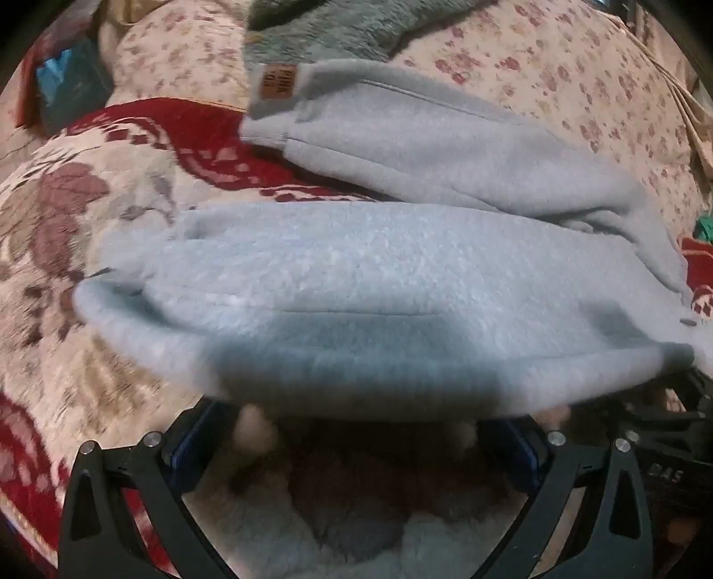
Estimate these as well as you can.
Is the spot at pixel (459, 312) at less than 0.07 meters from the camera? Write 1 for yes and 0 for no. 0
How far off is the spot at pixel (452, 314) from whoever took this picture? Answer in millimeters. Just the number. 131
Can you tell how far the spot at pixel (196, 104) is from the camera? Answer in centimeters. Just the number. 26.5
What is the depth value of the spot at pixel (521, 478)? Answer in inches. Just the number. 2.4
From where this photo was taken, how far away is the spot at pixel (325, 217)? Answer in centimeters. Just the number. 18.6
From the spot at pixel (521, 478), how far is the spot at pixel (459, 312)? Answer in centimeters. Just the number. 8.8
